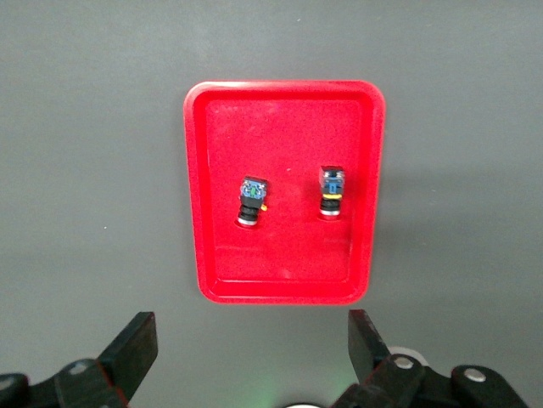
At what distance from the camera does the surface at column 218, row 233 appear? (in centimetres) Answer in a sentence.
The depth of the surface at column 218, row 233 is 51.6 cm.

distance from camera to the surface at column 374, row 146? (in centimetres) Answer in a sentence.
Relative to the camera, the surface at column 374, row 146 sits at a depth of 44.5 cm.

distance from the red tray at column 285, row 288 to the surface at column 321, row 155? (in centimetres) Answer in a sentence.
The distance of the red tray at column 285, row 288 from the surface at column 321, row 155 is about 21.9 cm.

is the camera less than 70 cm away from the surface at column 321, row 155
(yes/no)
Yes.

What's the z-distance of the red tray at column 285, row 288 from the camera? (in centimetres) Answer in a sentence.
Relative to the camera, the red tray at column 285, row 288 sits at a depth of 53.4 cm.

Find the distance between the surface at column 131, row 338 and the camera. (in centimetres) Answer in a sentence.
Seen from the camera, the surface at column 131, row 338 lies at a depth of 12.6 cm.

